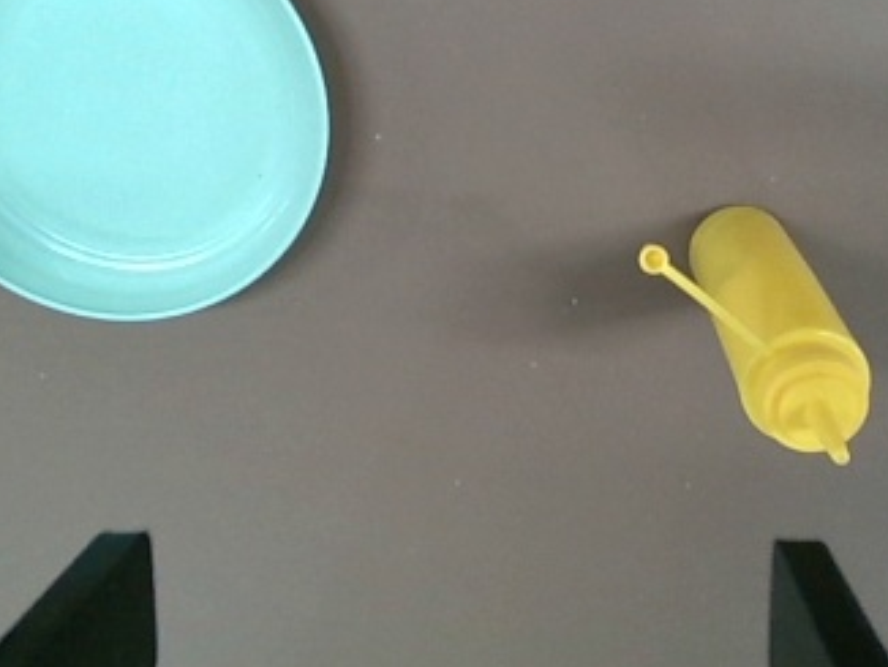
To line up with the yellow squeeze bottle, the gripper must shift right.
